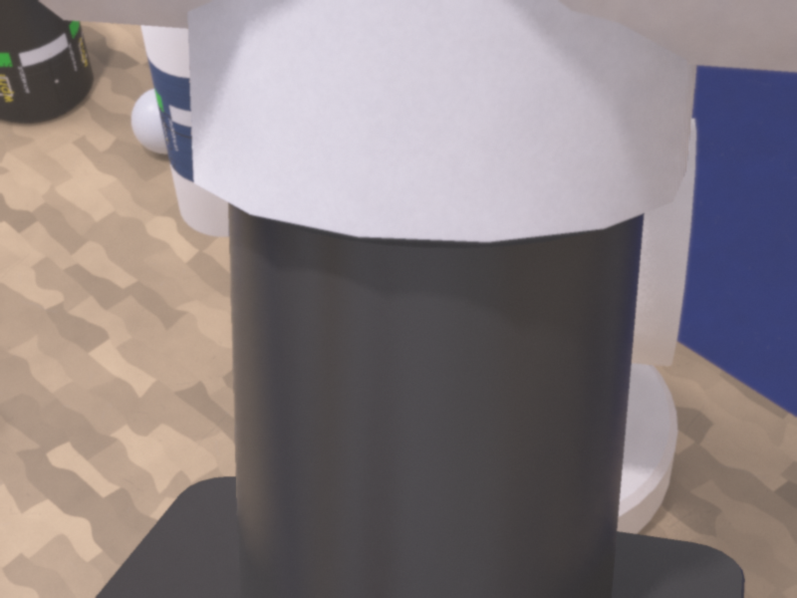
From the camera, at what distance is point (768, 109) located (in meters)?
2.182

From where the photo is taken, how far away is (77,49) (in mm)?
864

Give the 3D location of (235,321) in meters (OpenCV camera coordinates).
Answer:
(-0.026, 0.004, 0.221)

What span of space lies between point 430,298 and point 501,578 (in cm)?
4.8

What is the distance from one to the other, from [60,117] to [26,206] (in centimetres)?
8.2

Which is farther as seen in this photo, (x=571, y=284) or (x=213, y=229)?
(x=213, y=229)

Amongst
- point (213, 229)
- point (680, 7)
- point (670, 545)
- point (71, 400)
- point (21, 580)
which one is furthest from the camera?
point (213, 229)

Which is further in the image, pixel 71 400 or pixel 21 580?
pixel 71 400

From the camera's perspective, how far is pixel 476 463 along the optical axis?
20.5 centimetres

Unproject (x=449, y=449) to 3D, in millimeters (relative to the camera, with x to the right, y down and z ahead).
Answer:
(7, 22, 203)

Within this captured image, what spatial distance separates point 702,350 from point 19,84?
3.953 feet

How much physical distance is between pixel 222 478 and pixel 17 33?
0.602m

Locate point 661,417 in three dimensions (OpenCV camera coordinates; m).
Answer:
(0.124, 0.056, 0.660)

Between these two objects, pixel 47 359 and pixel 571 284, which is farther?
pixel 47 359

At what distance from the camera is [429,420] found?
0.202 m

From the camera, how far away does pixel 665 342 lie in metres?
0.541

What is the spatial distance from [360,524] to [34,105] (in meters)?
0.706

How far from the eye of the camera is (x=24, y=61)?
83.9cm

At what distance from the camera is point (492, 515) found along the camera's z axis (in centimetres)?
20.9

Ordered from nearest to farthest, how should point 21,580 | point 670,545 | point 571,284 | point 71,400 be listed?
point 571,284 → point 670,545 → point 21,580 → point 71,400

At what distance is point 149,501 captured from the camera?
2.234 ft

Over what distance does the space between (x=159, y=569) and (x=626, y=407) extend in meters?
0.091

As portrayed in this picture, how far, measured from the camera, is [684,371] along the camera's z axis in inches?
28.47
